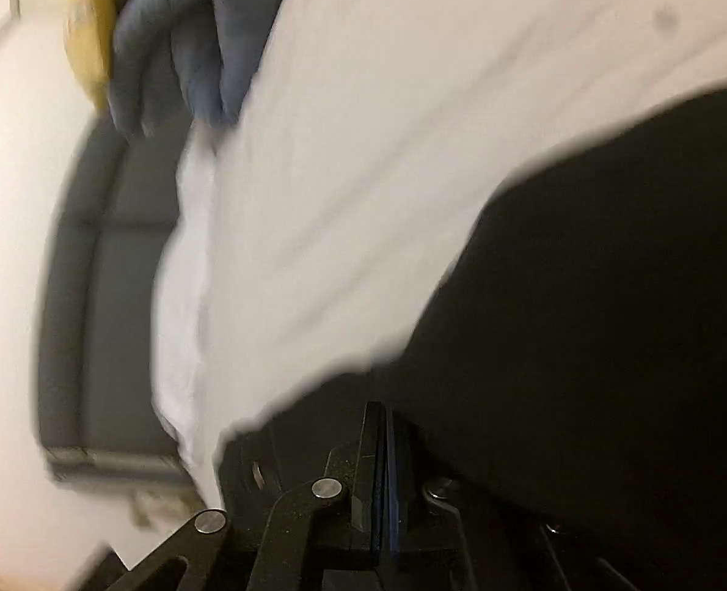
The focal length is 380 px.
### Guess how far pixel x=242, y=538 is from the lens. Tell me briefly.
7.0cm.

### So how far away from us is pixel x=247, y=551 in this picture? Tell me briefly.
Pixel x=247, y=551 sits about 6.6cm away.

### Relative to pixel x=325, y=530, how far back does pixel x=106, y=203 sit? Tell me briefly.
Approximately 139.6cm.

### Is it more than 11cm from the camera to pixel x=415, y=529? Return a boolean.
False

